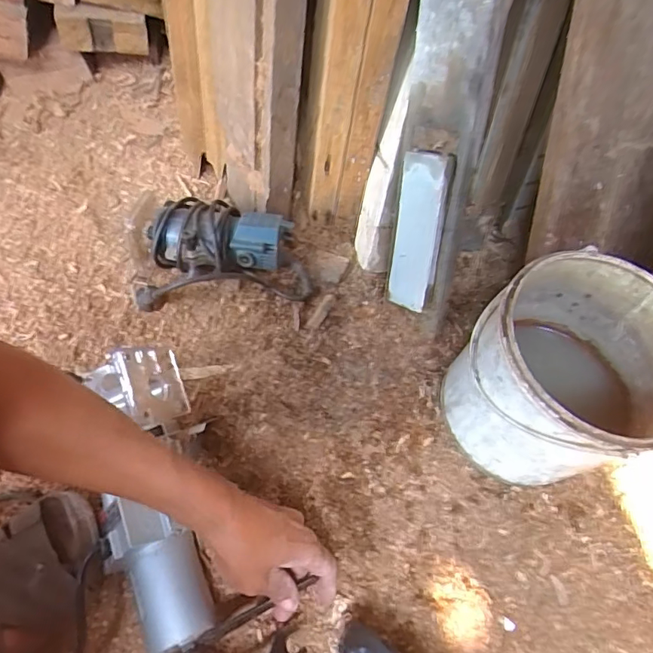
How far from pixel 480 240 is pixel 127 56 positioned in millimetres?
686

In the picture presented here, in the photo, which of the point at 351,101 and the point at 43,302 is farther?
the point at 43,302

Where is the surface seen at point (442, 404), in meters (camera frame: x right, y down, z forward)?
(0.132, 0.089, 0.561)

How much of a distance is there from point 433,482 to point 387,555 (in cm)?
8.9

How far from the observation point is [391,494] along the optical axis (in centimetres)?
52.3

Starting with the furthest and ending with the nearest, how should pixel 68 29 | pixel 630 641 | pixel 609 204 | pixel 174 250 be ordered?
1. pixel 68 29
2. pixel 174 250
3. pixel 609 204
4. pixel 630 641

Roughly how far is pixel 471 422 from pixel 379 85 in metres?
0.378

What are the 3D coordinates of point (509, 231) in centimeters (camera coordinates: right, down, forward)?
(26.9, -13.9, 72.6)

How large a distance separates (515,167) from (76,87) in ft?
2.484

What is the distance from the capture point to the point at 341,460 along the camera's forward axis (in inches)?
21.33

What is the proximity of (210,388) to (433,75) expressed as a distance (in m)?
0.419

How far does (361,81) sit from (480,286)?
305 millimetres

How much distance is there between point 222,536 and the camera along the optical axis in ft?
1.281

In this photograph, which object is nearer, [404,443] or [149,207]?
[404,443]

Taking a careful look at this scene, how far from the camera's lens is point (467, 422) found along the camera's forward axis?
504mm

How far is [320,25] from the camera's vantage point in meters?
0.557

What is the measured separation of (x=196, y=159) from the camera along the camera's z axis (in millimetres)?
756

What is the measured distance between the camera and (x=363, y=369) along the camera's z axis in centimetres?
60.4

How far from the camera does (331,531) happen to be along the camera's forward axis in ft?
1.670

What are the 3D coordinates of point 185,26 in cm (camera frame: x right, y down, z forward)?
(-17.2, -36.7, 60.3)

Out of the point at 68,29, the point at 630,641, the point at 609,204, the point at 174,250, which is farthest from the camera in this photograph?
the point at 68,29

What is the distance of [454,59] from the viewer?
47.8cm

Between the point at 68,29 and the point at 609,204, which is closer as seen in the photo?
the point at 609,204
